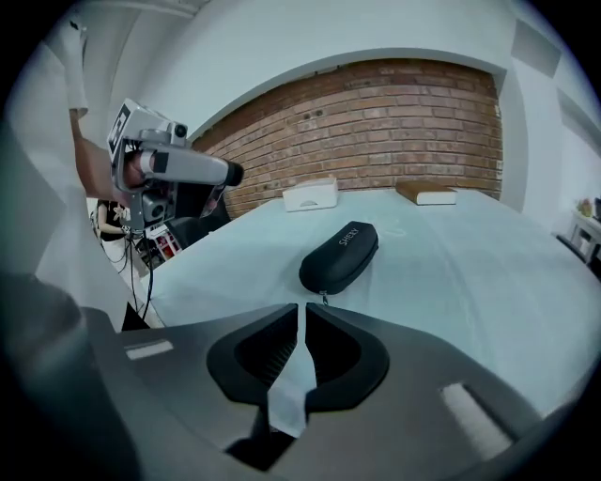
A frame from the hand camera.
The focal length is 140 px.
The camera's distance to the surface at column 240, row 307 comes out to 18.7 cm.
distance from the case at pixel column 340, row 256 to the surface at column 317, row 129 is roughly 78.2 cm
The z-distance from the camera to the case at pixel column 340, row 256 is 16.7 cm.
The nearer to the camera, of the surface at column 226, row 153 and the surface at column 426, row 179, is the surface at column 426, row 179.
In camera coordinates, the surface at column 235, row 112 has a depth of 75.5 cm.
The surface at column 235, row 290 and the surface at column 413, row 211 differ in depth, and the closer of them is the surface at column 235, row 290.
